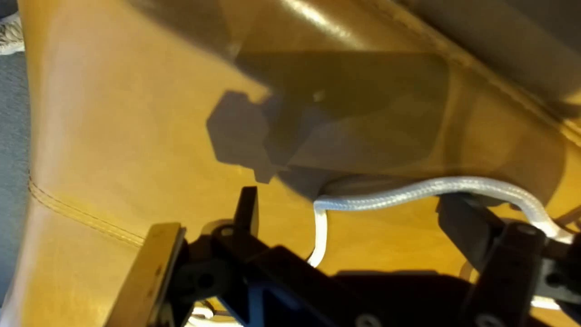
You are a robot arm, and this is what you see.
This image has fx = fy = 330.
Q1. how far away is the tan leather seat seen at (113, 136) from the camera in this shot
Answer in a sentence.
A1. From where the picture was taken, the tan leather seat seen at (113, 136) is about 19.1 cm away.

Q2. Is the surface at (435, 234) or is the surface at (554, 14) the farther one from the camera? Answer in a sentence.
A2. Given the surface at (435, 234) and the surface at (554, 14), the farther one from the lens is the surface at (435, 234).

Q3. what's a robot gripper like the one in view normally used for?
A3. grasping and moving objects

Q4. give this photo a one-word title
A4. cord

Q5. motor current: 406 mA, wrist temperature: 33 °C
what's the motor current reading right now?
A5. the motor current is 406 mA.

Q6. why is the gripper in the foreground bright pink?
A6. it isn't, it's mostly black

